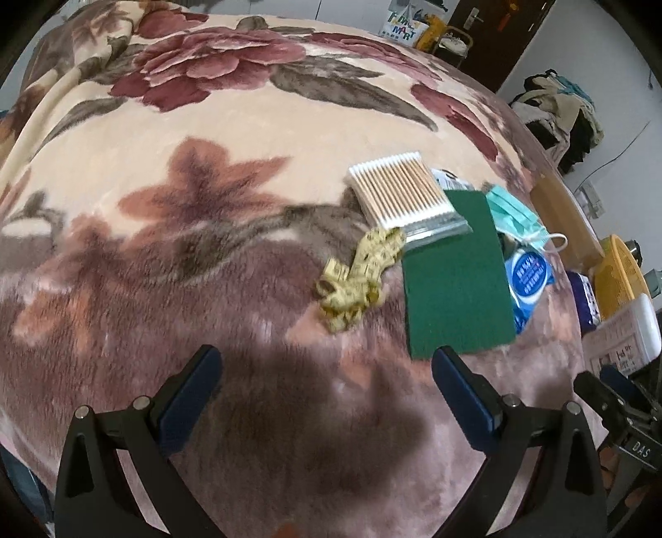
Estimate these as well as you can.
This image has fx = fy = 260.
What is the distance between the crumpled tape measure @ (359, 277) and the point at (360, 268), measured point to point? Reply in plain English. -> Approximately 0.7 centimeters.
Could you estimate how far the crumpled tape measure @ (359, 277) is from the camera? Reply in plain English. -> Estimated at 16.0 centimeters.
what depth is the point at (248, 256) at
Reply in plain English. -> I'd say 17.1 centimeters.
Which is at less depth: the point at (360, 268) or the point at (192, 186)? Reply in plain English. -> That's the point at (360, 268).
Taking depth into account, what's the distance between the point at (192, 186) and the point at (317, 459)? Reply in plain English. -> Around 23.1 centimeters.
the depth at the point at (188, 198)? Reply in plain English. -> It's 18.3 centimeters away.
